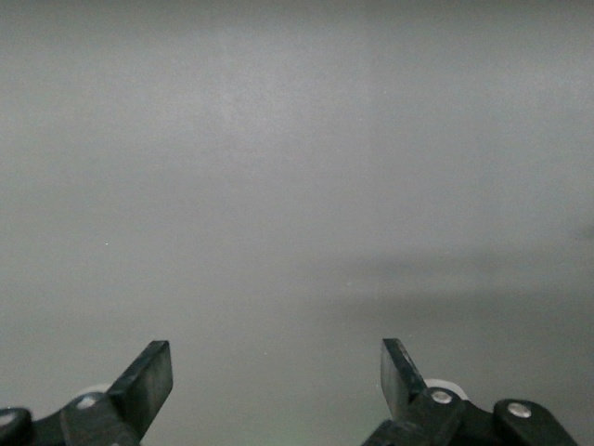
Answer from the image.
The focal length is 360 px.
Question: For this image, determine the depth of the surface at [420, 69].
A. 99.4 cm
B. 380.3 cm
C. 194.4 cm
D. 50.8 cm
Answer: D.

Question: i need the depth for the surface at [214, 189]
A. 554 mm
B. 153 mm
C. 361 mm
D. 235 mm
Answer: A.

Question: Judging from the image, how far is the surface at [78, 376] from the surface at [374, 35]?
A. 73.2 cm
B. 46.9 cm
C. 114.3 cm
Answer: A.

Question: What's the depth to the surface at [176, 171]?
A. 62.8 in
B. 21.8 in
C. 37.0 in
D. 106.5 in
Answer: B.

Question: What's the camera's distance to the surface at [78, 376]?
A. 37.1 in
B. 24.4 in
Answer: B.

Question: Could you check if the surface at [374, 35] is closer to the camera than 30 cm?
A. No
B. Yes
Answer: A.

